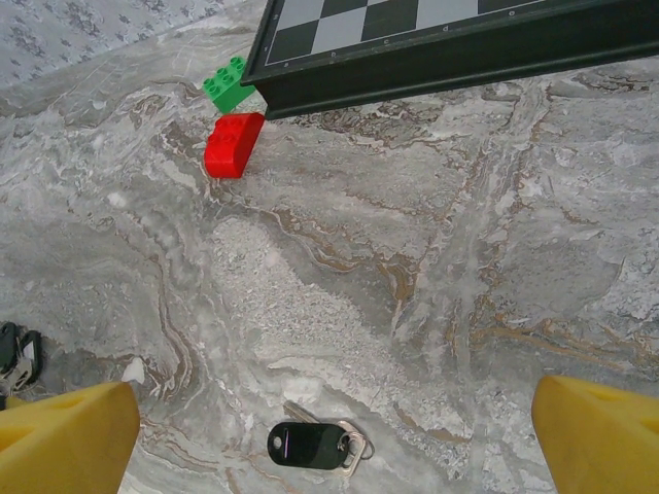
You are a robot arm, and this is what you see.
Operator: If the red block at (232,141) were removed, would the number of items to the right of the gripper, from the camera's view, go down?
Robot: No.
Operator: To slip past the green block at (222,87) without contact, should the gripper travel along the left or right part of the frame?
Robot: Right.
